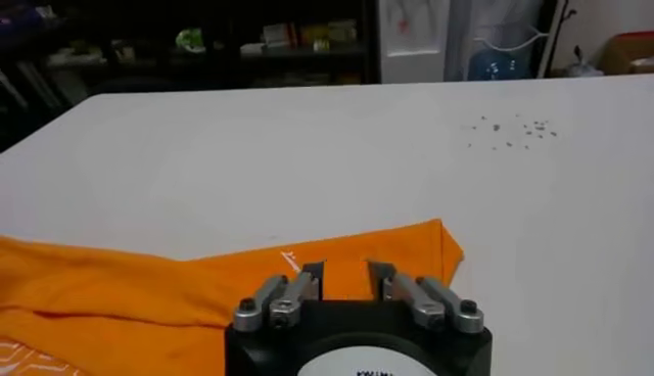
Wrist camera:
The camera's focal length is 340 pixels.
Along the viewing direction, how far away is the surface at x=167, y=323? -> approx. 0.306 m
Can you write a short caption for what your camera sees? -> A gripper reaches over a table where a piece of fabric lies near some small scattered specks.
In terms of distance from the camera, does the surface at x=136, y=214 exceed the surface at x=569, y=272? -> yes
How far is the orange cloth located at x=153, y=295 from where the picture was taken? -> approx. 0.330 m
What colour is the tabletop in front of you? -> White or light grey
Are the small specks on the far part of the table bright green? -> No, the small specks are dark grey.
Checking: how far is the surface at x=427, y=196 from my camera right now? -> approx. 0.388 m
